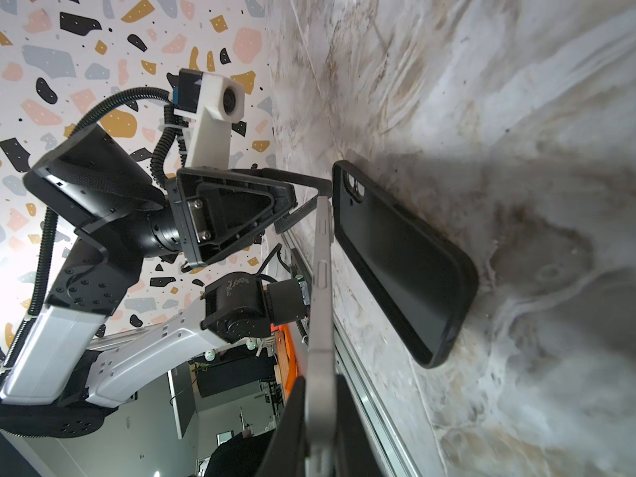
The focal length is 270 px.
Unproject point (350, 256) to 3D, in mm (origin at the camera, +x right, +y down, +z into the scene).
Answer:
(29, 15, 236)

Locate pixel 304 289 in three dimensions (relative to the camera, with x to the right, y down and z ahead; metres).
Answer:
(-0.021, 0.076, 0.426)

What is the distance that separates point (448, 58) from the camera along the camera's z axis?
0.116 metres

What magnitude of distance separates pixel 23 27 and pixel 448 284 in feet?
2.363

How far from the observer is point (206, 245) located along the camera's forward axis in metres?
0.194

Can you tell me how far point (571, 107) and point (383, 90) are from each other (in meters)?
0.107

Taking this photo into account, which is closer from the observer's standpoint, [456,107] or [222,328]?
[456,107]

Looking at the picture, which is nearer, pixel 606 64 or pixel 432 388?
pixel 606 64

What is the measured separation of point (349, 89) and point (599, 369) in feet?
0.669

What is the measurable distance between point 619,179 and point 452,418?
5.32 inches

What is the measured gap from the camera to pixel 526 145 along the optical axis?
92mm

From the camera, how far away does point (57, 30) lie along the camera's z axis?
0.455 meters

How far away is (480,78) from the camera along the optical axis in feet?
0.340

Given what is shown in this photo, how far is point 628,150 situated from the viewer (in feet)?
0.224

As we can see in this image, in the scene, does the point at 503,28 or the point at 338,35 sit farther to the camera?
the point at 338,35

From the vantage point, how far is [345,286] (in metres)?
0.283

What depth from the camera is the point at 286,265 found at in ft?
1.738

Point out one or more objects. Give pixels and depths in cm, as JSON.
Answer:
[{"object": "case", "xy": [402, 260], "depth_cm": 16.5}, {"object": "phone", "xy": [321, 268], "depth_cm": 10.9}]
